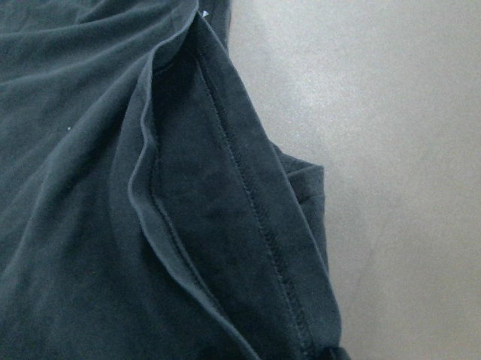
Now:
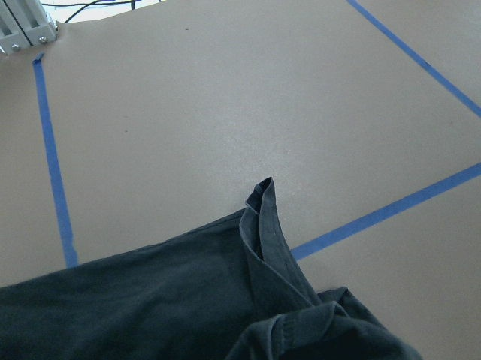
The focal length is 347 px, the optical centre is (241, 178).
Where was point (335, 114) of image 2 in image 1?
out of view
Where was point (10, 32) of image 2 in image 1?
out of view
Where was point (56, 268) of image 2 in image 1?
out of view
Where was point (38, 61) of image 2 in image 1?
out of view
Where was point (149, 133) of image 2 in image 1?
out of view
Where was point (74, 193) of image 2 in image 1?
out of view
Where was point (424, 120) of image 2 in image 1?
out of view
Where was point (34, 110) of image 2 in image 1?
out of view
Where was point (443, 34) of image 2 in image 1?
out of view
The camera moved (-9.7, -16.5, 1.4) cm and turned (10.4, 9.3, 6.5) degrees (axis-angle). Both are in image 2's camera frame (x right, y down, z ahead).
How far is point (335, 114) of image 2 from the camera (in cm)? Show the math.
Same point in image 1: out of view, so can't triangulate
Estimated depth: about 34.9 cm
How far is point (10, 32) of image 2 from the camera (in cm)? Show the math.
Same point in image 1: out of view, so can't triangulate
Estimated depth: about 40.9 cm
